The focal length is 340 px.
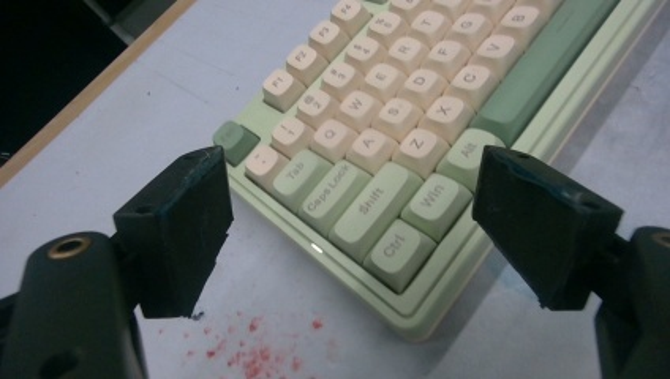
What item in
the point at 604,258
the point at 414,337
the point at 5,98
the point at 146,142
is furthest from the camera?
the point at 5,98

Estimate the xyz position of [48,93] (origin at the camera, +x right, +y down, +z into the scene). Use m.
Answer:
(-1.134, -0.380, 1.343)

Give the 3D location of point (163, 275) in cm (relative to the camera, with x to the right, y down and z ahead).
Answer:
(-3.6, 1.8, 7.2)

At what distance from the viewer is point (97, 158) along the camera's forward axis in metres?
0.283

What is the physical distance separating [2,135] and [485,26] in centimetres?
180.4

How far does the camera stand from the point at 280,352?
148 mm

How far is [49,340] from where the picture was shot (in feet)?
0.162

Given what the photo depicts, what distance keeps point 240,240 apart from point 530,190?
0.479 feet

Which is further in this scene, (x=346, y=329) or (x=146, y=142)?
(x=146, y=142)

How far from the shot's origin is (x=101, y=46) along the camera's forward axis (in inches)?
53.71

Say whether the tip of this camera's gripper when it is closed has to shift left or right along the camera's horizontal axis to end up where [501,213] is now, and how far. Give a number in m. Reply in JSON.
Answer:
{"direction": "right", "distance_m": 0.039}

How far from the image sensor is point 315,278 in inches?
6.27

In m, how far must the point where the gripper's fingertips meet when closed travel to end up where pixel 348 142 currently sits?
0.050

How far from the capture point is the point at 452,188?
12.4 cm

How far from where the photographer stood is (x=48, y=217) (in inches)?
10.51

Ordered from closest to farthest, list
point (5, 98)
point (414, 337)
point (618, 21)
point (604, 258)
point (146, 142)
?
point (604, 258)
point (414, 337)
point (618, 21)
point (146, 142)
point (5, 98)

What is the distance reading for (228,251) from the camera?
0.186 meters

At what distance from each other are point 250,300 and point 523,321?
117mm

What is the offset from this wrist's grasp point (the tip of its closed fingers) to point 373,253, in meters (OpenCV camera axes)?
(0.009, 0.028, 0.016)

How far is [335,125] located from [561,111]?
0.091m

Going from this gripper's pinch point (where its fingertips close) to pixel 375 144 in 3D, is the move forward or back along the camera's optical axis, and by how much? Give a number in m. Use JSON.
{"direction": "forward", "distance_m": 0.037}

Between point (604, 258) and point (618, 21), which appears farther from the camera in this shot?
point (618, 21)

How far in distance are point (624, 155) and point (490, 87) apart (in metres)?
0.058

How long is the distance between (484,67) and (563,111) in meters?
0.035

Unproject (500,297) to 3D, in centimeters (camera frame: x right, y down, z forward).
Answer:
(6.1, 4.0, 12.7)

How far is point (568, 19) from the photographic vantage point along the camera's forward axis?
142 millimetres
